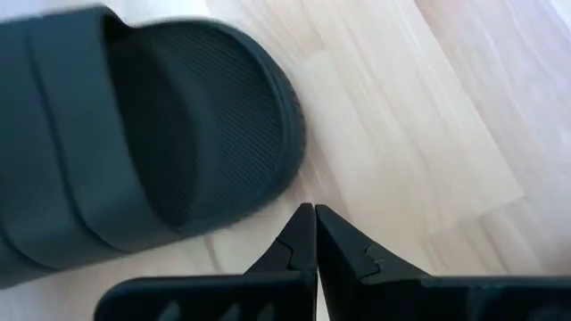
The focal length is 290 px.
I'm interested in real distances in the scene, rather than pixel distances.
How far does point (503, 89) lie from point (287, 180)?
101 mm

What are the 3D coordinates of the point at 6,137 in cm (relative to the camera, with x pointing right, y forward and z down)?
(-11.6, 11.8, -1.1)

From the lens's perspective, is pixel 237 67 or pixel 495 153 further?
pixel 237 67

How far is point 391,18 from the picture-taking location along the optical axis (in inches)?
5.29

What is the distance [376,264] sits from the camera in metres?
0.062

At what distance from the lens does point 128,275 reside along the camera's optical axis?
0.148 m

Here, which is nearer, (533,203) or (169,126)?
(533,203)

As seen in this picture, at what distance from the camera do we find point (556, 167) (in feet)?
0.375

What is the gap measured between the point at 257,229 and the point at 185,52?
0.095 meters

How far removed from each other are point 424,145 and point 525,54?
0.186 ft

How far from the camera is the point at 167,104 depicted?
14.4 cm

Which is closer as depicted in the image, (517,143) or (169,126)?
(517,143)

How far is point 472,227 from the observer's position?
0.387ft

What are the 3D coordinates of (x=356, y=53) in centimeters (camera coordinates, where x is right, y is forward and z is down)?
(3.2, 13.6, -5.2)

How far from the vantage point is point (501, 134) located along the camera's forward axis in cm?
12.0

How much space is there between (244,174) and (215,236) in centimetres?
3.4

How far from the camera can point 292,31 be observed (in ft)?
0.470

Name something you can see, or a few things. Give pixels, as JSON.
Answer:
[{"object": "slide", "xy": [153, 142]}]
